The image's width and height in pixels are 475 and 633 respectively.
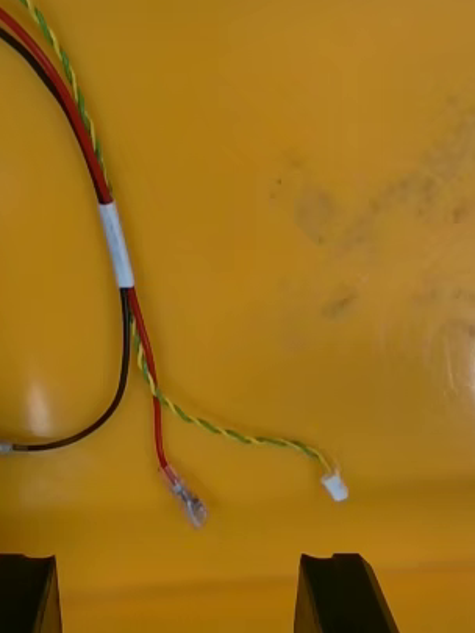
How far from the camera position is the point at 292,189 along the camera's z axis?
155 millimetres

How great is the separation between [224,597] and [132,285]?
0.420 ft

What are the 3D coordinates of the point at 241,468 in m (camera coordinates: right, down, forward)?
(0.001, 0.048, 0.201)

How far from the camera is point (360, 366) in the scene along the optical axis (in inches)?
7.24

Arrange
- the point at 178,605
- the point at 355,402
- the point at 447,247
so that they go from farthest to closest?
1. the point at 178,605
2. the point at 355,402
3. the point at 447,247

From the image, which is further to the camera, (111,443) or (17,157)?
(111,443)

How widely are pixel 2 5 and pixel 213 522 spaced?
167 millimetres

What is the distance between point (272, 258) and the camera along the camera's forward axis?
0.540ft

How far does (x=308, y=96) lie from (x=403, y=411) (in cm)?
10.0

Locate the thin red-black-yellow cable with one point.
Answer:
(113, 243)

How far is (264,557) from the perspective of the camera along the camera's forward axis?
0.222 metres

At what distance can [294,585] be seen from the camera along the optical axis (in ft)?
0.748

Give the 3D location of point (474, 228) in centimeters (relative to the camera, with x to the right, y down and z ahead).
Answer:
(6.1, -2.3, 16.5)

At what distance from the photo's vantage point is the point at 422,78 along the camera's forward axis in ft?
0.473

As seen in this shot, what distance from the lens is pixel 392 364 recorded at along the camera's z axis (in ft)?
0.606

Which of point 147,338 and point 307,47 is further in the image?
point 147,338

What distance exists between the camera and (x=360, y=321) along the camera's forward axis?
176 millimetres
